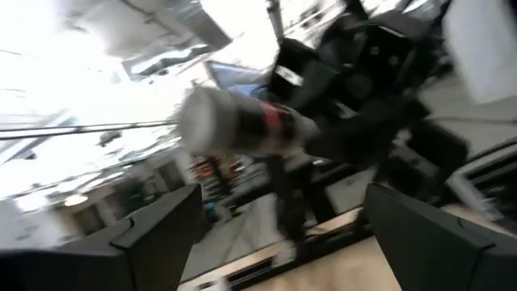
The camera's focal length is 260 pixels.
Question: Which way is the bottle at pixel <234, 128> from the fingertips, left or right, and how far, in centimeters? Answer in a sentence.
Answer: The lateral move that lines the hand up with the bottle at pixel <234, 128> is 2.2 cm to the left.

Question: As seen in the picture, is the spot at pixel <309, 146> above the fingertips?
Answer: Yes.

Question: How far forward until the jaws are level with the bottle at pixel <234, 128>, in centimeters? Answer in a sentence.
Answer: In the pointing direction, the distance still to close between the jaws and the bottle at pixel <234, 128> is 2.1 cm.

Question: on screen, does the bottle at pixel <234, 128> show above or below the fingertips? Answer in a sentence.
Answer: In the 2D image, the bottle at pixel <234, 128> is above the fingertips.

